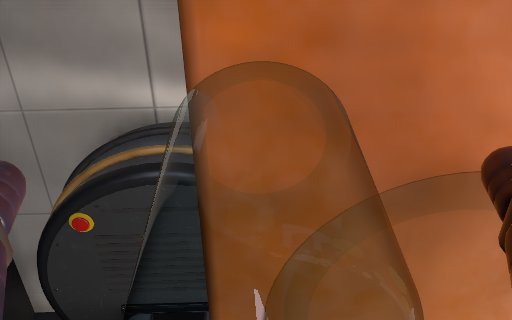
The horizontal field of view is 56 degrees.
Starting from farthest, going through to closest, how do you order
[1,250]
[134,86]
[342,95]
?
1. [134,86]
2. [342,95]
3. [1,250]

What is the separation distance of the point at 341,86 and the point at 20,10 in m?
0.917

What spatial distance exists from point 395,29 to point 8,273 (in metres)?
1.350

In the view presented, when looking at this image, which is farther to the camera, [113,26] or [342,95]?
[113,26]

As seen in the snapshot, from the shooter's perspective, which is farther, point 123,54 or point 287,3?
point 123,54

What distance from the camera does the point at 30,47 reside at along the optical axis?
1003 millimetres

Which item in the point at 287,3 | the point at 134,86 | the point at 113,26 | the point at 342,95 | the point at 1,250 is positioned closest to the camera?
the point at 1,250

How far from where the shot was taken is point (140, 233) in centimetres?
94.7

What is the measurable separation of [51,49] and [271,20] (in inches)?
35.62

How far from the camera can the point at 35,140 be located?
3.692ft

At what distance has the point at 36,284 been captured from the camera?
1386 mm

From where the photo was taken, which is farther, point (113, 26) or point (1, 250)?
point (113, 26)

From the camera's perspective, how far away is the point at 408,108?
0.855 feet

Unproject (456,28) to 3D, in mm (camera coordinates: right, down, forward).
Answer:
(99, -65, 237)

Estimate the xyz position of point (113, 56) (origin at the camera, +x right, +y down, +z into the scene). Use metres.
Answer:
(-0.304, -0.221, 1.018)

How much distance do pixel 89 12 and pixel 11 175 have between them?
0.902 metres

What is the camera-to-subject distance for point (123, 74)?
1041 mm

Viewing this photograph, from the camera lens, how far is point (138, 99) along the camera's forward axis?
107.4cm

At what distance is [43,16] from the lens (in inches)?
38.15

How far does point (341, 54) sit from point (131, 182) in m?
0.701

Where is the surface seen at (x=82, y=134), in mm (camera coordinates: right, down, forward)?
(-406, -60, 1120)

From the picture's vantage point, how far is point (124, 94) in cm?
106.7

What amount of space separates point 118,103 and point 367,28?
921mm
